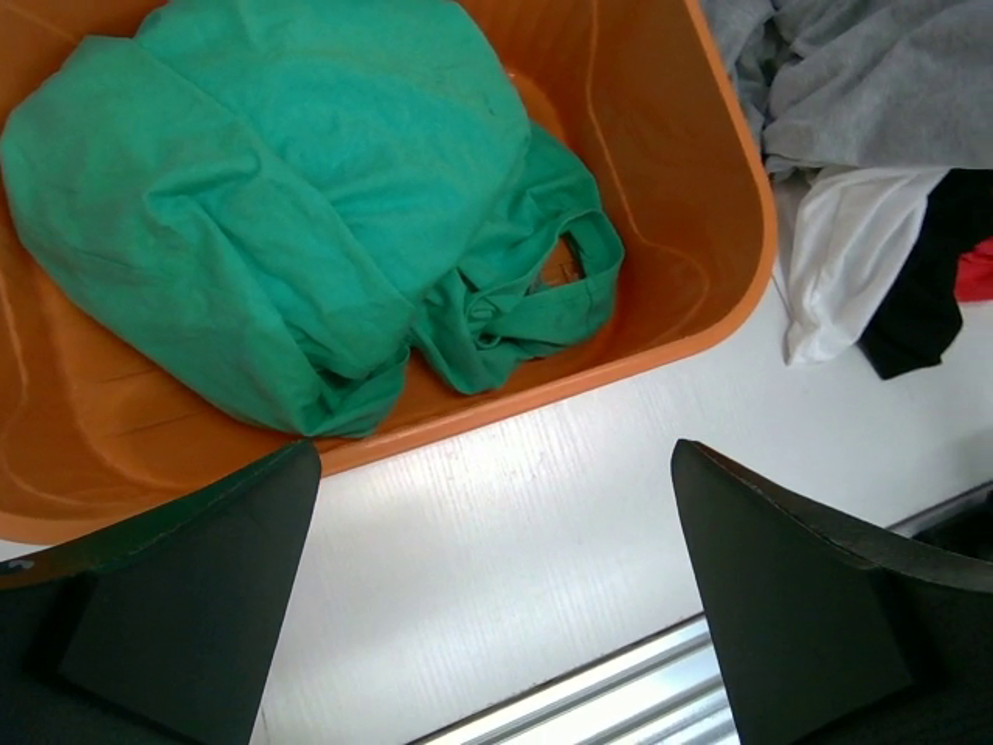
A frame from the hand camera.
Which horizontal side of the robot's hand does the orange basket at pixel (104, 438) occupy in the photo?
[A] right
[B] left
B
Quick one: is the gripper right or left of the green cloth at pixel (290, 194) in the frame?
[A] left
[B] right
B
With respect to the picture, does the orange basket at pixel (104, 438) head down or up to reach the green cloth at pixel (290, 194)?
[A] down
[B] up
B
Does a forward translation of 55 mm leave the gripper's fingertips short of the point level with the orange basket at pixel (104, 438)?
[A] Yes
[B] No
A
